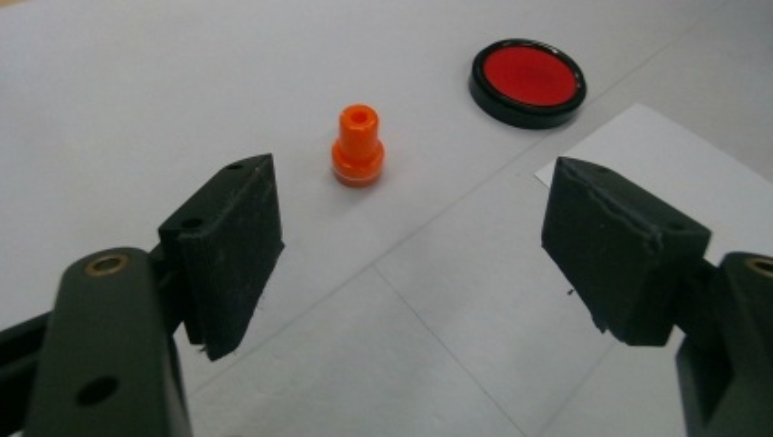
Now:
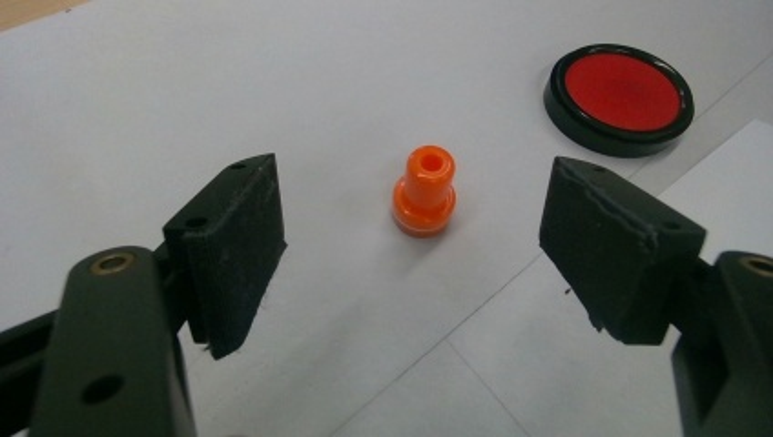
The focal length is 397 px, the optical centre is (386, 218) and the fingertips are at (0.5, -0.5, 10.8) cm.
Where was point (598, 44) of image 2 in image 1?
[510, 39]
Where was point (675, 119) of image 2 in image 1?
[572, 96]
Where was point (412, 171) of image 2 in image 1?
[343, 125]
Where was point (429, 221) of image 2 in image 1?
[361, 170]
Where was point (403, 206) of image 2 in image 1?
[340, 159]
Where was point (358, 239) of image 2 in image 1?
[302, 189]
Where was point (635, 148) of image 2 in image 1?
[540, 120]
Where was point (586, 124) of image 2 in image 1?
[501, 102]
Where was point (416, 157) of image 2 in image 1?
[346, 114]
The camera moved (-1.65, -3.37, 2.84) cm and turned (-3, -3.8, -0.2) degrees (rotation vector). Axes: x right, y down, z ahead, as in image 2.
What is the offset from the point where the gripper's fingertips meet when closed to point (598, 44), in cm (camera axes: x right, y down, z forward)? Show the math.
In image 1: (510, 39)
Lens distortion: small
With the camera's turn undone = (510, 39) rotated by (3, 3.8, 0.2) degrees = (544, 9)
Parallax in x = 544 − 598 = -54 px
Pixels from centre = 544 − 386 = 158 px
Depth = (focal length × move right − pixels from centre × move ahead) / parallax = (397 × (-1.65) − 158 × 2.84) / (-54) = (-655.05 − 448.72) / (-54) = -1103.77 / (-54) = 20.4 cm
Right of the camera ≈ 11.0 cm
Down from the camera ≈ -9.1 cm
Offset = (right, down, depth) − fingertips = (11.0, -9.1, 20.4) − (0.5, -0.5, 10.8) = (10.5, -8.6, 9.6) cm
Would closing now pinch that exact spot? no
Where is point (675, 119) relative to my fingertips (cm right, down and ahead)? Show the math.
In image 1: (572, 96)
Lens distortion: small
With the camera's turn undone = (572, 96) rotated by (3, 3.8, 0.2) degrees = (609, 69)
Parallax in x = 609 − 675 = -66 px
Pixels from centre = 609 − 386 = 223 px
Depth = (focal length × move right − pixels from centre × move ahead) / parallax = (397 × (-1.65) − 223 × 2.84) / (-66) = (-655.05 − 633.32) / (-66) = -1288.37 / (-66) = 19.5 cm
Right of the camera ≈ 14.4 cm
Down from the camera ≈ -5.0 cm
Offset = (right, down, depth) − fingertips = (14.4, -5.0, 19.5) − (0.5, -0.5, 10.8) = (13.9, -4.5, 8.7) cm
Would closing now pinch that exact spot? no
